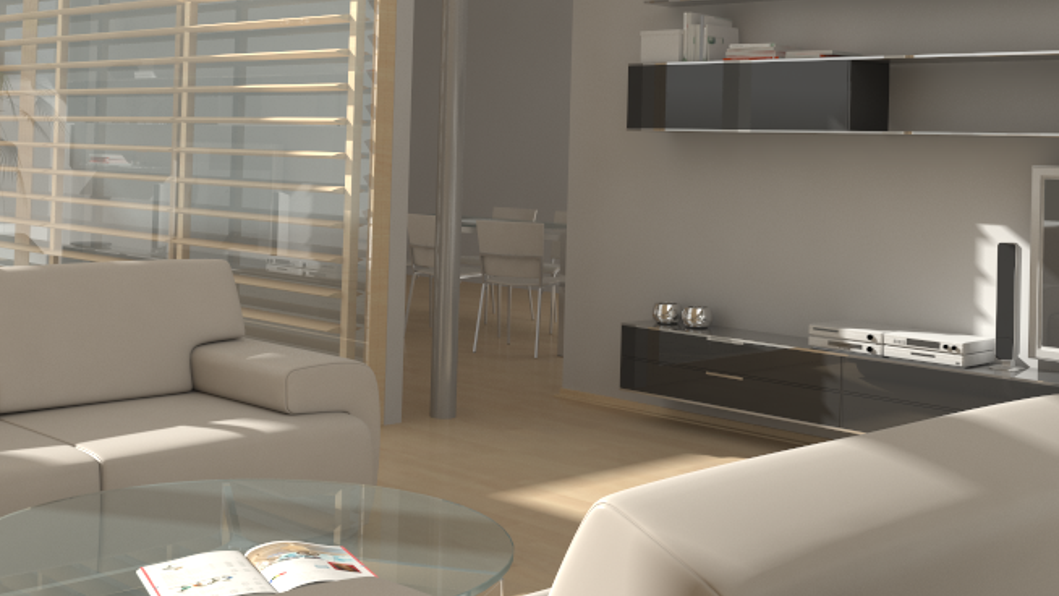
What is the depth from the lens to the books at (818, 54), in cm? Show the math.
Edge pixels: (783, 55), (861, 54)
True size parallel to the image plane ≈ 32.9 cm
Apparent size = √((861 − 783)² + (55 − 54)²) = 78 px
Focal length ≈ 1440 px
Depth = focal length × true size / apparent size = 1440 × 32.9 / 78 = 607.4 cm
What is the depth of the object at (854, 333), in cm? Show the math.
Edge pixels: (809, 335), (899, 331)
True size parallel to the image plane ≈ 37.1 cm
Apparent size = √((899 − 809)² + (335 − 331)²) = 90 px
Depth = focal length × true size / apparent size = 1440 × 37.1 / 90 = 593.6 cm
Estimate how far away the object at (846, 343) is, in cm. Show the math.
Edge pixels: (809, 338), (883, 343)
True size parallel to the image plane ≈ 30.5 cm
Apparent size = √((883 − 809)² + (343 − 338)²) = 74 px
Depth = focal length × true size / apparent size = 1440 × 30.5 / 74 = 593.5 cm
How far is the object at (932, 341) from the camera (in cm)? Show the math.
Edge pixels: (883, 338), (995, 347)
True size parallel to the image plane ≈ 44.0 cm
Apparent size = √((995 − 883)² + (347 − 338)²) = 112 px
Depth = focal length × true size / apparent size = 1440 × 44.0 / 112 = 565.7 cm
